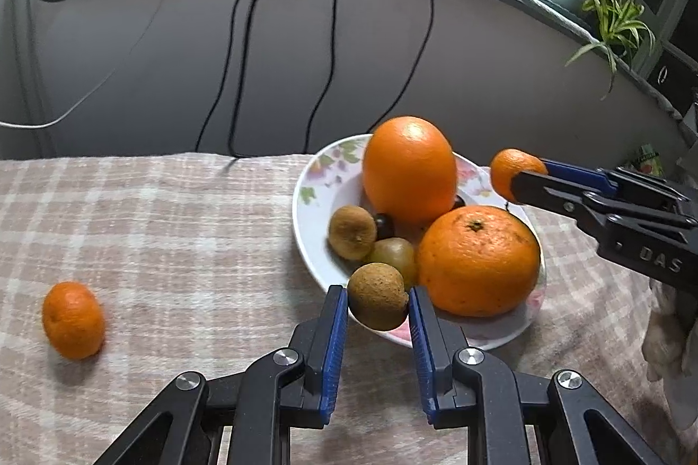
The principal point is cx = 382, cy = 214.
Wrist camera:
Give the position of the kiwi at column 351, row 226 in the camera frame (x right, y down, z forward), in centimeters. (-1.5, 0.7, 17.2)
